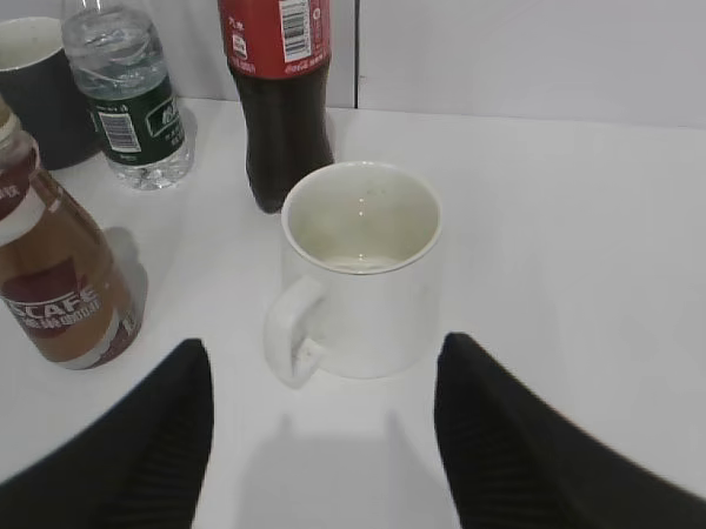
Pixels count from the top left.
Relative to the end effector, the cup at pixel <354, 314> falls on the right.
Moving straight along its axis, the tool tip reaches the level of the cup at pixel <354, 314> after 5.3 inches.
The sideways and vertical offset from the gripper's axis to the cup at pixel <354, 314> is 0.6 inches to the right and 2.4 inches down.
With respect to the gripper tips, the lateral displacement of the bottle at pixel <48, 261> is 4.8 inches to the left.
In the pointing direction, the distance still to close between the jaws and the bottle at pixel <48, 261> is 5.5 inches.
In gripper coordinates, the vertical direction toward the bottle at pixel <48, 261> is down.
